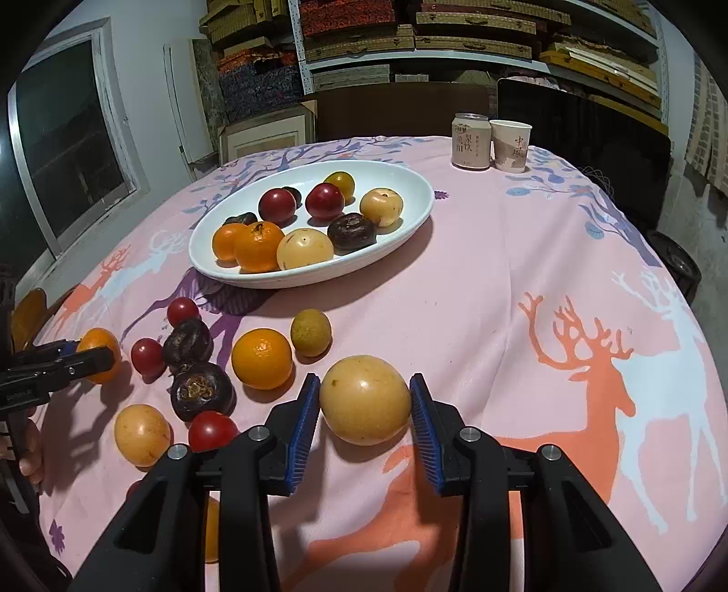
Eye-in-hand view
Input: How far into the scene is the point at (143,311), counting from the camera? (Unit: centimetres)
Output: I'd estimate 23.1 centimetres.
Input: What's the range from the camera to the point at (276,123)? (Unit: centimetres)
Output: About 116.7 centimetres from the camera.
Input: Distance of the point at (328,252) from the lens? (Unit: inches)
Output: Depth: 8.0 inches.
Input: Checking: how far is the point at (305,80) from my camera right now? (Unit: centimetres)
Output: I'd say 104.8 centimetres.
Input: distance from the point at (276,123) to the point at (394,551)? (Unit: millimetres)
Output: I'd say 1599 millimetres.
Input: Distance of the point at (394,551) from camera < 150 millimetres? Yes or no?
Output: yes
